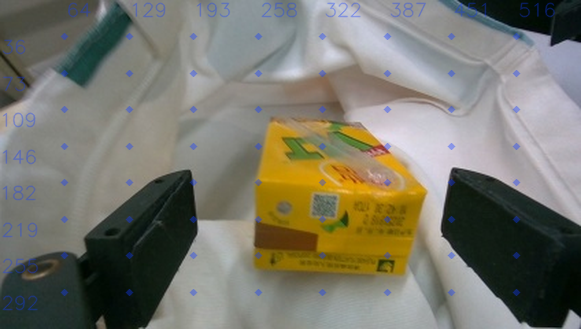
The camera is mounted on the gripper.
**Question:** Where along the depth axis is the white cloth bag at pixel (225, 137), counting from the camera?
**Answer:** As far as I can tell, the white cloth bag at pixel (225, 137) is 25.2 centimeters from the camera.

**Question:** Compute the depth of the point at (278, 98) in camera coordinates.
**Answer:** The distance between the camera and the point at (278, 98) comes out to 26.0 centimeters.

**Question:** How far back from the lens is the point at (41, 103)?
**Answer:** The point at (41, 103) appears at a camera distance of 9.5 centimeters.

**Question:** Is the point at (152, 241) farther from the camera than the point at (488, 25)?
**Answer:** No.

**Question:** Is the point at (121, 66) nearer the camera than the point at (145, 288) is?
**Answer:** No.

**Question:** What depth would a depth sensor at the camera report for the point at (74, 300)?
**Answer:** Relative to the camera, the point at (74, 300) sits at a depth of 5.1 centimeters.

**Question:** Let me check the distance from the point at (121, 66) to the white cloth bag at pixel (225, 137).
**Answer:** distance from the point at (121, 66) to the white cloth bag at pixel (225, 137) is roughly 13.8 centimeters

